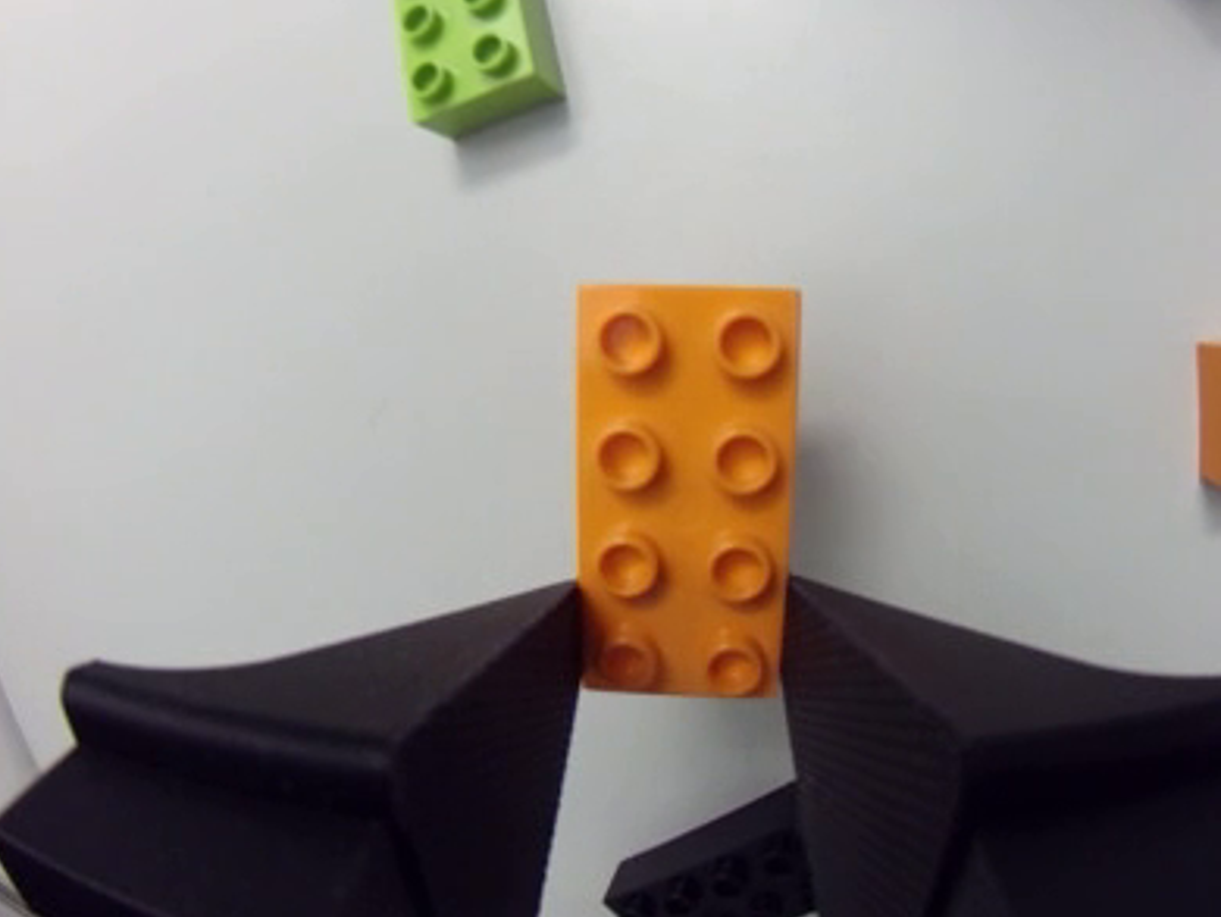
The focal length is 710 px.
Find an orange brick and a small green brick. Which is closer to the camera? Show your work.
Orange brick: at (684, 348), depth ≈ 9.7 cm
Small green brick: at (480, 70), depth ≈ 13.5 cm
Depths: 9.7 < 13.5
Answer: orange brick
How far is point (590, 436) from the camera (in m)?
0.100
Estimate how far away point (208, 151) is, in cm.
18.0
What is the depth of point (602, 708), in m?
0.172
